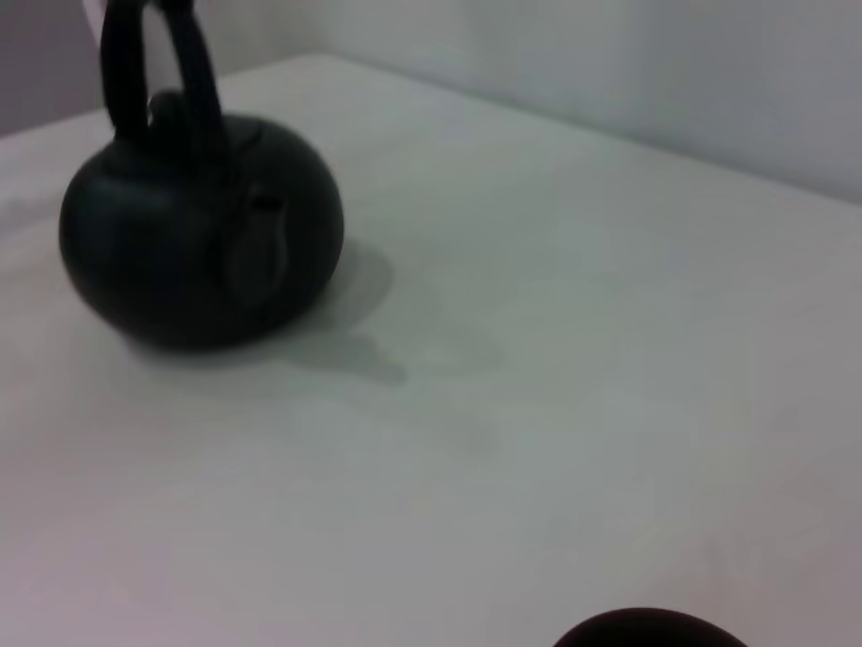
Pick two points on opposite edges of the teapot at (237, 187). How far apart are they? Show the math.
True span ≈ 11.4 cm
Opposite edges: (94, 156), (343, 211)
Span in the image = sqrt((343 - 94)^2 + (211 - 156)^2) = 255 px
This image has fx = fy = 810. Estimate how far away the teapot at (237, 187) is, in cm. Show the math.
Depth = focal length * true span / span in the image = 810 * 11.4 / 255 = 36.2 cm
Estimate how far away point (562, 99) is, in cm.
57.9
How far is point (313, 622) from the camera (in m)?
0.25
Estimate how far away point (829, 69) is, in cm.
41.5
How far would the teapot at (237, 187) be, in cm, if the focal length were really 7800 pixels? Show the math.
Depth = focal length * true span / span in the image = 7800 * 11.4 / 255 = 348.7 cm
